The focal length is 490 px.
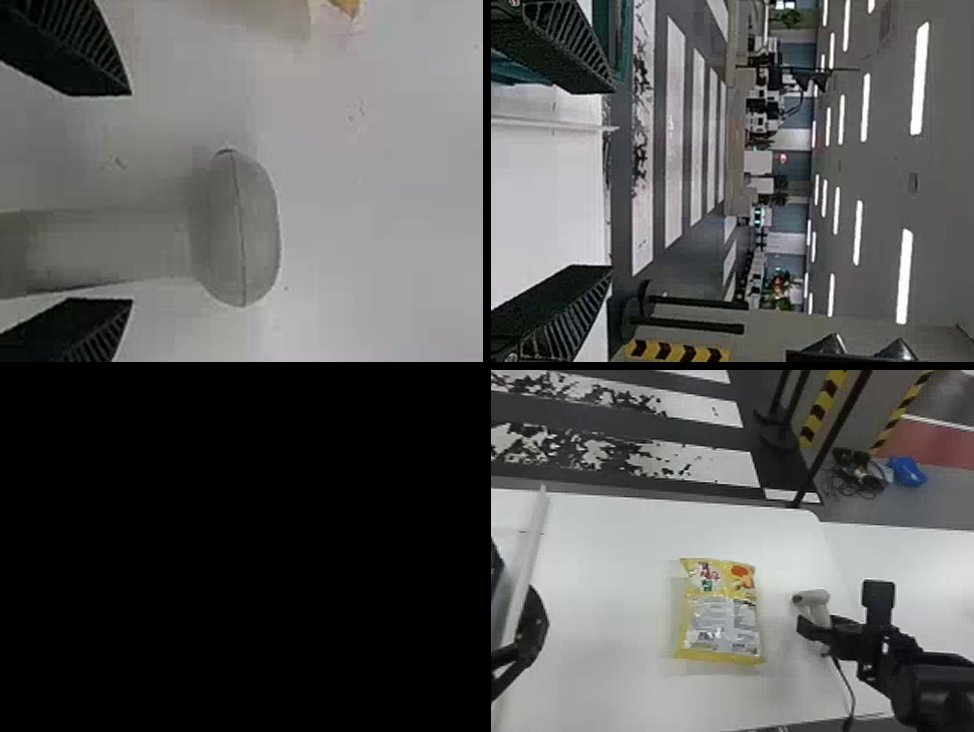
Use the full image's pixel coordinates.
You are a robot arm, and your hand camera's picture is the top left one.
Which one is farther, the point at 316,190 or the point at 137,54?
the point at 316,190

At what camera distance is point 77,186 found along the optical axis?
0.749 feet

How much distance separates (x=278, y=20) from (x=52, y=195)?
16.4 centimetres

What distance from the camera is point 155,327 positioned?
243 millimetres

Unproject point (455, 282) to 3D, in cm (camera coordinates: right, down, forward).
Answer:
(17.2, 8.2, 37.4)

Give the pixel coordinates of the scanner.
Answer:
(242, 228)

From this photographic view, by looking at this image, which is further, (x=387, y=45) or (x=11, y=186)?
(x=387, y=45)

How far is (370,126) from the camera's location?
332 mm

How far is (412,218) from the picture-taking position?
350mm

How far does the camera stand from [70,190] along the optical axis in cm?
22.7

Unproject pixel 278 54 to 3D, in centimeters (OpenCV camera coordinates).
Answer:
(2.3, -7.6, 29.4)

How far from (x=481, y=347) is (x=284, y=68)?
11.48 inches

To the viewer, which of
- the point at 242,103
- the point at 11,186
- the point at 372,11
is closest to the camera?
the point at 11,186

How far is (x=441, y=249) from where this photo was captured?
14.43 inches

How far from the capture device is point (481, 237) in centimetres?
39.9

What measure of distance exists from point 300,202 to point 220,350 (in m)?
0.10

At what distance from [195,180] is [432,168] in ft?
0.67

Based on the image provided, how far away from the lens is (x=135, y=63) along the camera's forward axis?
246mm
